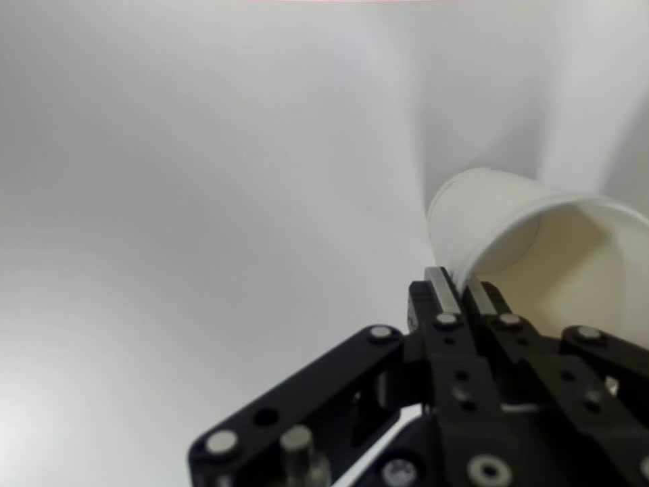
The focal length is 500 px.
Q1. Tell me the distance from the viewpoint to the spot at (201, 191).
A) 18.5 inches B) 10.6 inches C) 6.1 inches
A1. B

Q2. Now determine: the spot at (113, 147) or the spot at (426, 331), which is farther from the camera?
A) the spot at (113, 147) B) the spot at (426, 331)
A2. A

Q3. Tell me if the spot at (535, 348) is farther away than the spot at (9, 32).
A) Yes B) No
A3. B

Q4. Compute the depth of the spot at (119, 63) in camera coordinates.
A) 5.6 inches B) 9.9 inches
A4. B

